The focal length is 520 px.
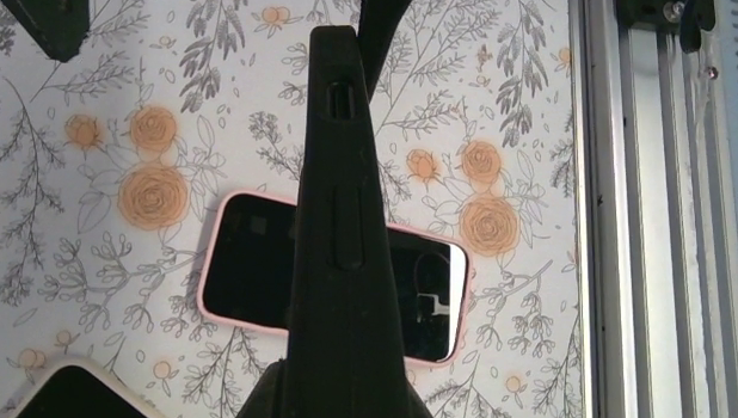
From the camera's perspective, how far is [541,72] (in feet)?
1.19

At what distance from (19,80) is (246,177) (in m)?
0.14

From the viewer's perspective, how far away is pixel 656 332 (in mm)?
342

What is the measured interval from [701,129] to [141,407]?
0.40 m

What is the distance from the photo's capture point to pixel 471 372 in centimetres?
31.2

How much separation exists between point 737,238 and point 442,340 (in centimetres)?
22.2

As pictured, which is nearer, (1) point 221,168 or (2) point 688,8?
(1) point 221,168

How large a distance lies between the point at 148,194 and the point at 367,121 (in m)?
0.23

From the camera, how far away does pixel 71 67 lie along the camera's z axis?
11.34 inches

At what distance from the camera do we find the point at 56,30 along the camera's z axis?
0.14m

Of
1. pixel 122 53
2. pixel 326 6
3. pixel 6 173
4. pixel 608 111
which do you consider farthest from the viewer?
pixel 608 111

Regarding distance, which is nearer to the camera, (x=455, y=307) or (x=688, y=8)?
(x=455, y=307)

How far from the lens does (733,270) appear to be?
36.0cm

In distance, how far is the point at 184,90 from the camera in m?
0.30

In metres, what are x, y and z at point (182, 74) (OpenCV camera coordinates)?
(-0.113, -0.081, 0.303)

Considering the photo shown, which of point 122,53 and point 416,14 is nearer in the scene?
point 122,53

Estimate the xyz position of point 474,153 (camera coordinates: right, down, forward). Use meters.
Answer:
(0.067, -0.036, 0.338)

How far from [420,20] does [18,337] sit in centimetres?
30.6

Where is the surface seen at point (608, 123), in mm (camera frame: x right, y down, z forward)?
(161, -58, 364)

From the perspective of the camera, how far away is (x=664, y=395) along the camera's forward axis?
335mm

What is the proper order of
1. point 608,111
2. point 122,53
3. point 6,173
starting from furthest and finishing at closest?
point 608,111, point 122,53, point 6,173

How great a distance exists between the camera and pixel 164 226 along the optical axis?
0.935 feet

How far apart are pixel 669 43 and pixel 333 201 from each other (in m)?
0.39
